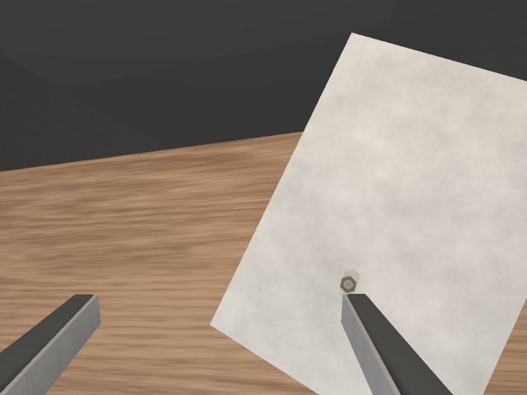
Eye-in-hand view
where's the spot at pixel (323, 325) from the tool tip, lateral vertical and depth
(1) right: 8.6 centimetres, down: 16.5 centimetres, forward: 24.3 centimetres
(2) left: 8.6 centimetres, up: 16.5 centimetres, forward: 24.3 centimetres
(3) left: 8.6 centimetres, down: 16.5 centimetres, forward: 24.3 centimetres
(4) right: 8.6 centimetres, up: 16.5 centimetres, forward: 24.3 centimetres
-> 1
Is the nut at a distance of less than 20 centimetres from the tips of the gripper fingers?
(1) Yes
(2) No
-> 2
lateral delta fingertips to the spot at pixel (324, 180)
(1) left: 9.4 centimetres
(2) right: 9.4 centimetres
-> 2
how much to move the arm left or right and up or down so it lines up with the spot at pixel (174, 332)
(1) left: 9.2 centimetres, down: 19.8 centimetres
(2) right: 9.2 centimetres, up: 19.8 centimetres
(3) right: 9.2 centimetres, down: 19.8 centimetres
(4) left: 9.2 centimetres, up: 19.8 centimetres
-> 1
